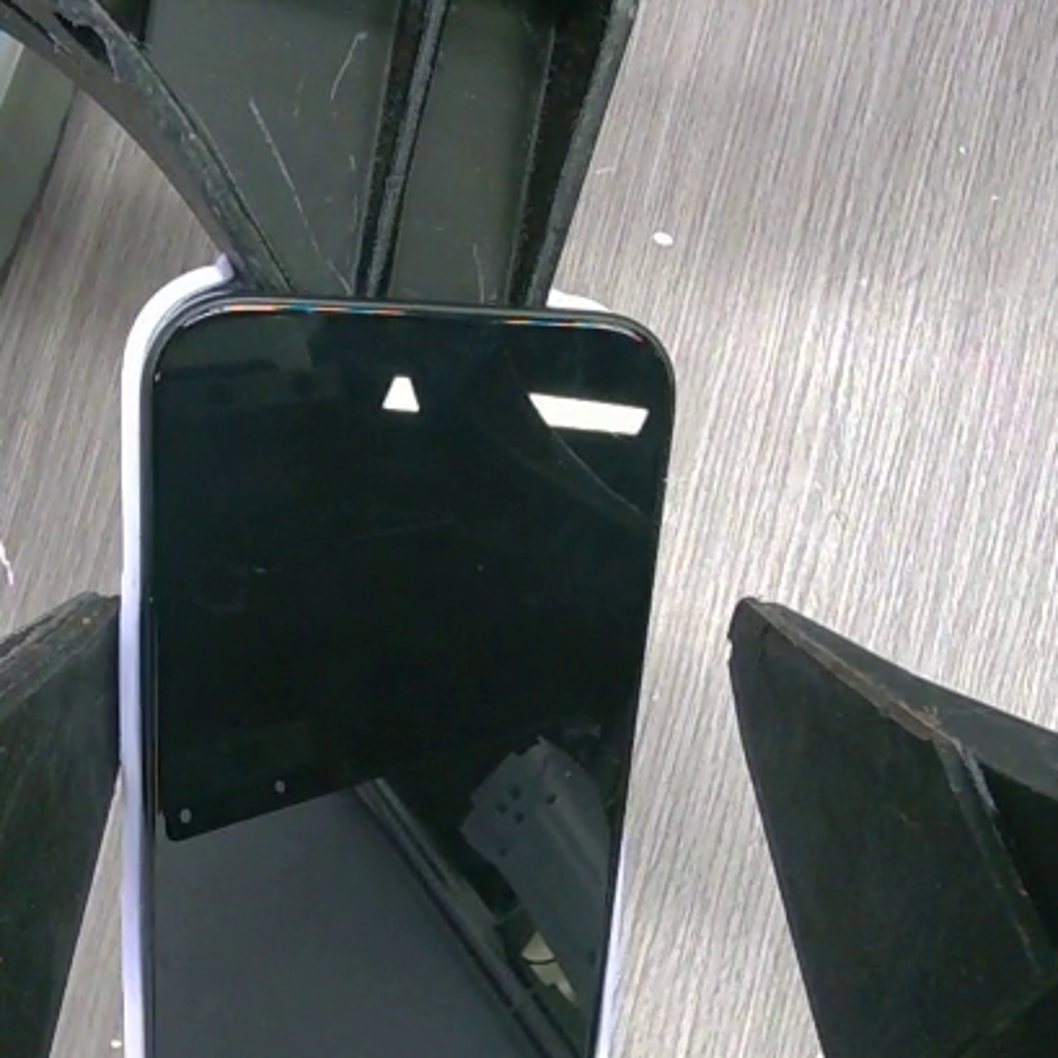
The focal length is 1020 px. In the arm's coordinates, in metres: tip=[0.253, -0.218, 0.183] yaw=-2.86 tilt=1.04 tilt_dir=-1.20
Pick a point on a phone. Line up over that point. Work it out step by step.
Phone: pixel (394, 505)
Where the gripper would land: (435, 621)
Error right in the image ≈ -0.001 m
Error up in the image ≈ 0.014 m
Image right, in the arm's axes = (cos(yaw), sin(yaw)) = (cos(-2.86), sin(-2.86)) = (-0.961, -0.278)
Image up, in the arm's axes = (-sin(yaw), cos(yaw)) = (0.278, -0.961)
Move = error right * image right + error up * image up = -0.001 * (-0.961, -0.278) + 0.014 * (0.278, -0.961) = (0.005, -0.013) m
New position = tip + move = (0.253, -0.218) + (0.005, -0.013) = (0.258, -0.231) m
Distance to move = sqrt(0.005^2 + (-0.013)^2) = 0.014 m
Already lined up (within 0.02 m)? 0.014 < 0.02, so yes
